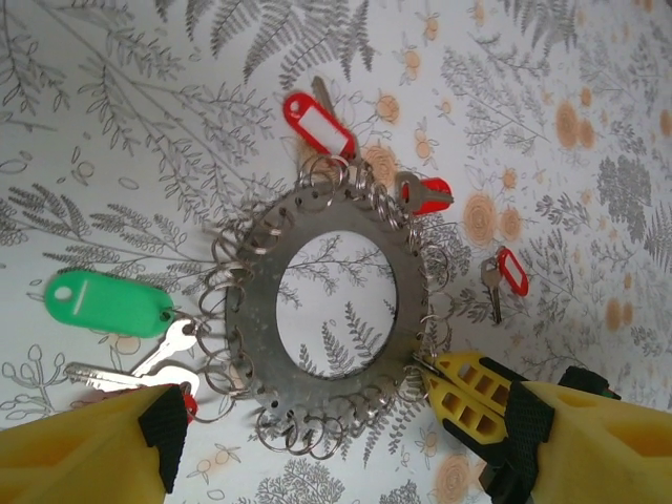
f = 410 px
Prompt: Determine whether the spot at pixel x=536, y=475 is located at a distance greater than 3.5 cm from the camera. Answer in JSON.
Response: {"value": true}

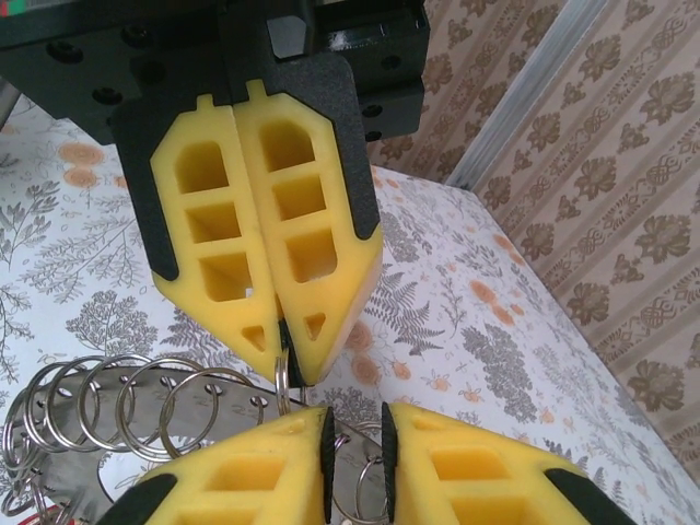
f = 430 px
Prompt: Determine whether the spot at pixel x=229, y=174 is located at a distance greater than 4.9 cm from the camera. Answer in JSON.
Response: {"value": true}

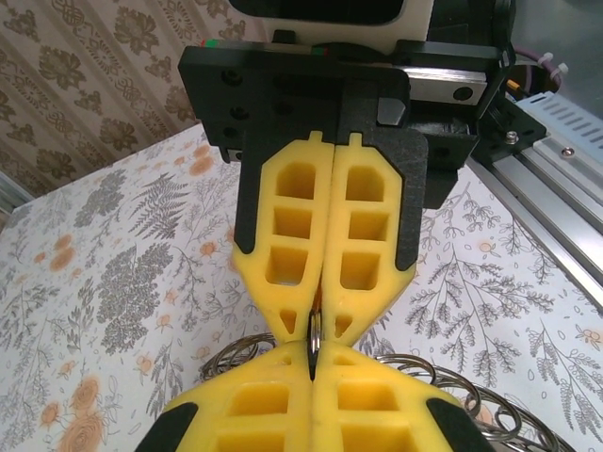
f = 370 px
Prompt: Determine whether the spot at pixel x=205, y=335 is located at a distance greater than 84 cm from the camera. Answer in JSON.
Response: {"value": false}

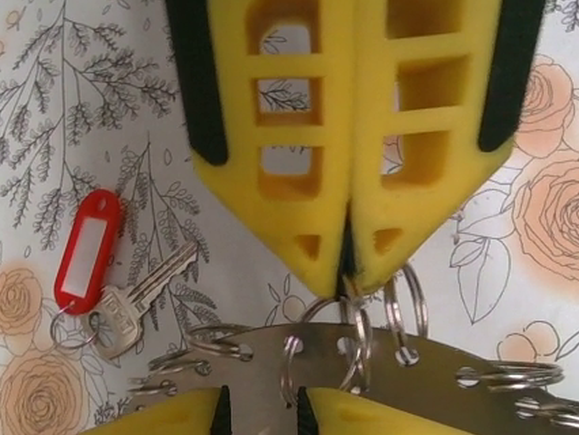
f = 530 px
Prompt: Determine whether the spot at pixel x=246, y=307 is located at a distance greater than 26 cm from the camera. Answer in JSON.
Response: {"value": false}

